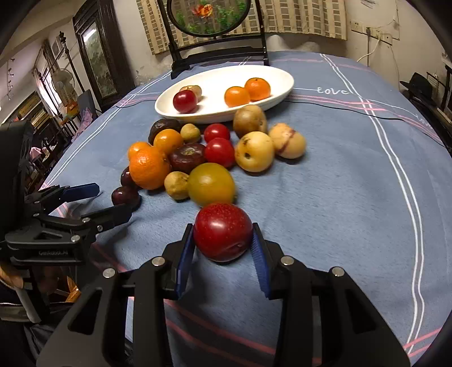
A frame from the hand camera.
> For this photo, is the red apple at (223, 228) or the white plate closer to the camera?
red apple
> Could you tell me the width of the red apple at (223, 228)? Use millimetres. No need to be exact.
37
